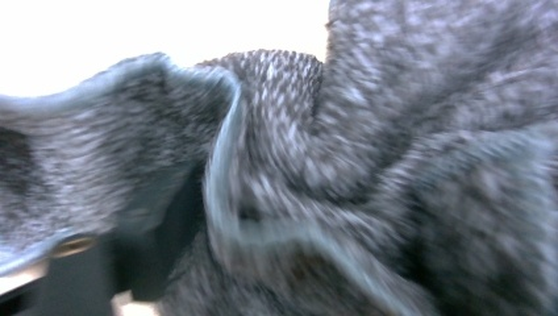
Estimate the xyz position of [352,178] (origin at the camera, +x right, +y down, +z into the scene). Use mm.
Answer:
(21, 6, 82)

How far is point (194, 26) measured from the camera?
0.134 meters

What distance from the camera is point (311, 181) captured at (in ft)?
0.264

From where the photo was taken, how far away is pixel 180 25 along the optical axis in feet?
0.439

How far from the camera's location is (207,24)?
134 millimetres

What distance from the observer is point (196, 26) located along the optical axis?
0.134 meters

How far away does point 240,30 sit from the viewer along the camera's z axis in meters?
0.133

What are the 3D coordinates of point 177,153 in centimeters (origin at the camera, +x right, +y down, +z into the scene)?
(-3.1, -0.1, 8.9)

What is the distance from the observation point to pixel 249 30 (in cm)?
13.3

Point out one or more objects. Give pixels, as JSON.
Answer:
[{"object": "cloth", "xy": [396, 163]}]

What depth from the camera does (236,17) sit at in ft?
0.445
